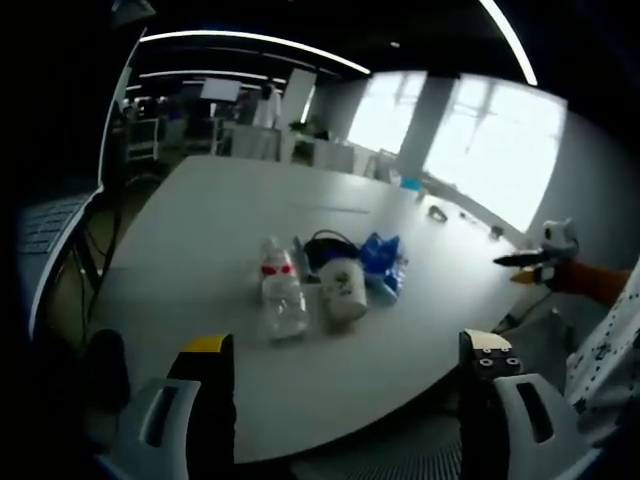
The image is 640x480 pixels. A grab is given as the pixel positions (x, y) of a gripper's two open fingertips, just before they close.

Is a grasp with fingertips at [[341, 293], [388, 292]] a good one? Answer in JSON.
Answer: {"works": false, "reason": "finger_hits_object"}

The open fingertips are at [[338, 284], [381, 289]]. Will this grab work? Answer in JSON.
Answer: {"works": false, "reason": "finger_hits_object"}

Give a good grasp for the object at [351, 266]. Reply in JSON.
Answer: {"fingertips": [[314, 284], [367, 290]]}

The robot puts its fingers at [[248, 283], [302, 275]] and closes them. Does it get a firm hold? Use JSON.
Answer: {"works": true}

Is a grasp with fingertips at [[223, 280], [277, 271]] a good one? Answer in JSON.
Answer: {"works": false, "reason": "finger_hits_object"}

